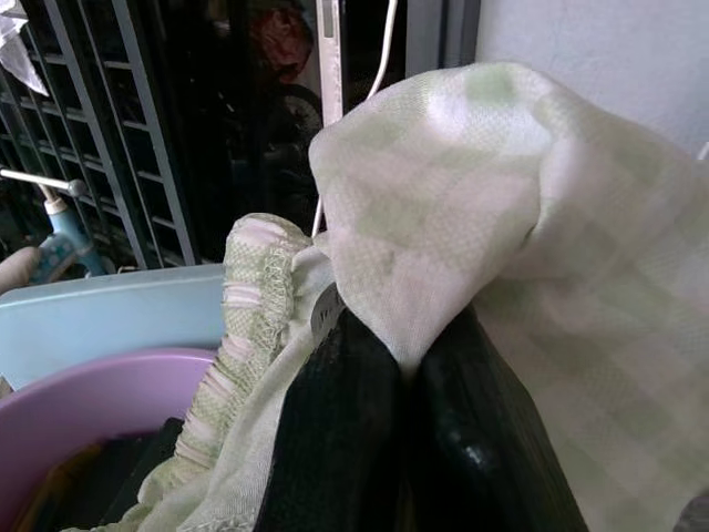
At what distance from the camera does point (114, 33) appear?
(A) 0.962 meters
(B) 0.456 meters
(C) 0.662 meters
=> A
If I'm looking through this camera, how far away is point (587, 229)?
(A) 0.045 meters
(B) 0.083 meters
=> B
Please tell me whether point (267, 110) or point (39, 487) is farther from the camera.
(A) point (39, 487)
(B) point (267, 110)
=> B
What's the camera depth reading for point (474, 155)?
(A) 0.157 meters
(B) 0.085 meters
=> B
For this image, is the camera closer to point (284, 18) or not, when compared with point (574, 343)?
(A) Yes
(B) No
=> B
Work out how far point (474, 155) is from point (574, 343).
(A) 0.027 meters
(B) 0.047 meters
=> B
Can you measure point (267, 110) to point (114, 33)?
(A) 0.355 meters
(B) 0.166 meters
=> A
